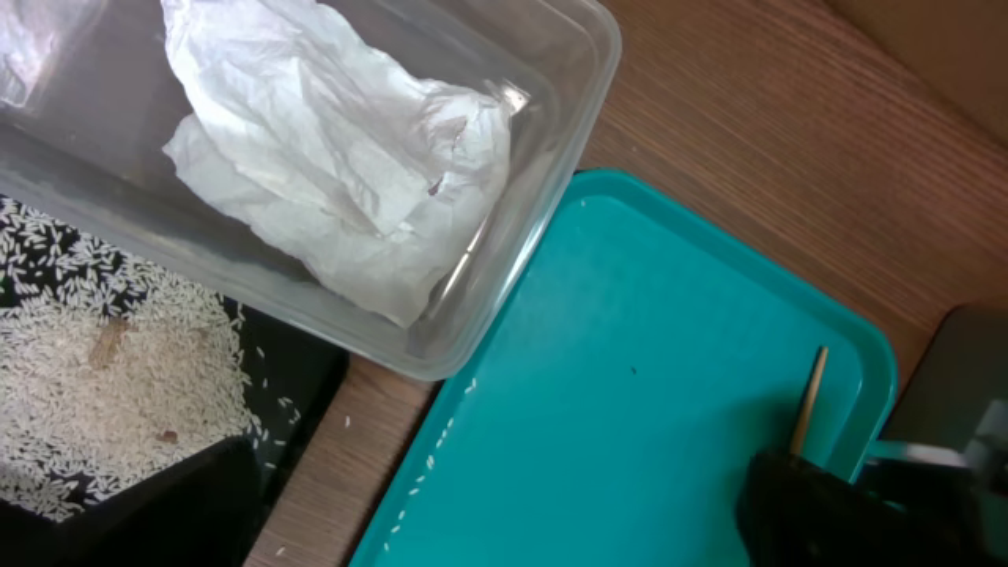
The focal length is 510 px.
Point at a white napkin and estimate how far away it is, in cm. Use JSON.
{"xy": [340, 151], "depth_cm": 24.9}
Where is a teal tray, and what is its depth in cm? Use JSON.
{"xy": [627, 386], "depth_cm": 34.9}
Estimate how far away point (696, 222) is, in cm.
34.4
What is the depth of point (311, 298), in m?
0.276
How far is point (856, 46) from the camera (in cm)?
37.5
